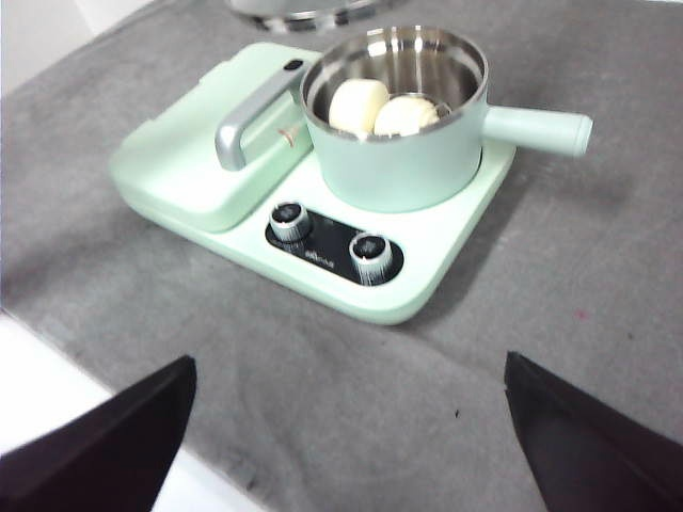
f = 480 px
> Between the spot at (276, 464) and the smooth bun located at (358, 105), which is at greater depth?
(A) the spot at (276, 464)
(B) the smooth bun located at (358, 105)
(B) the smooth bun located at (358, 105)
> Find the depth of the ridged bun located at (406, 116).
(A) 20.2 centimetres
(B) 40.2 centimetres
(B) 40.2 centimetres
> Depth of the spot at (448, 346) from the viewer?
(A) 18.8 centimetres
(B) 57.2 centimetres
(C) 39.5 centimetres
(D) 27.3 centimetres
(C) 39.5 centimetres
> If I'm looking through this camera, how far away is the spot at (422, 104)?
(A) 40.8 centimetres
(B) 78.3 centimetres
(A) 40.8 centimetres
> I want to know how far the spot at (310, 214) is from the camera.
(A) 43.4 centimetres
(B) 61.0 centimetres
(A) 43.4 centimetres
